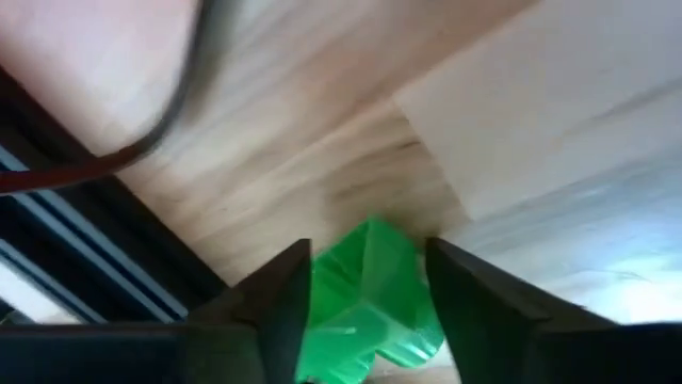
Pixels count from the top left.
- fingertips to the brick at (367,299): 1.1 inches
